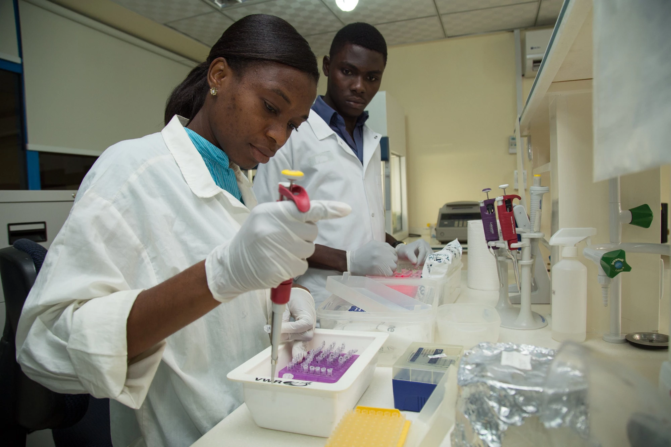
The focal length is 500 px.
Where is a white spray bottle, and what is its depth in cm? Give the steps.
Position in the image: (569, 286)
Edges: (568, 339), (571, 228)
Size in the image = sqrt((571 - 568)^2 + (339 - 228)^2) = 111 px
Physical size: about 21.4 cm
Depth = focal length * physical size / size in the image = 500 * 21.4 / 111 = 96.4 cm
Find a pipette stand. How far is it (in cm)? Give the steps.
Position in the image: (525, 284)
Edges: (520, 329), (522, 234)
Size in the image = sqrt((522 - 520)^2 + (329 - 234)^2) = 95 px
Physical size: about 20.5 cm
Depth = focal length * physical size / size in the image = 500 * 20.5 / 95 = 107.9 cm
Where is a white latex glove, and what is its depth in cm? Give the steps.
Position in the image: (268, 247)
Edges: (209, 287), (341, 201)
Size in the image = sqrt((341 - 209)^2 + (287 - 201)^2) = 158 px
Physical size: about 19.5 cm
Depth = focal length * physical size / size in the image = 500 * 19.5 / 158 = 61.7 cm
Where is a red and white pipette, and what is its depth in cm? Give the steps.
Position in the image: (284, 286)
Edges: (270, 380), (296, 171)
Size in the image = sqrt((296 - 270)^2 + (380 - 171)^2) = 211 px
Physical size: about 26.4 cm
Depth = focal length * physical size / size in the image = 500 * 26.4 / 211 = 62.6 cm
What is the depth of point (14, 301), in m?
0.904
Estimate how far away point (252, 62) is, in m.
0.872
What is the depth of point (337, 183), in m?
1.486
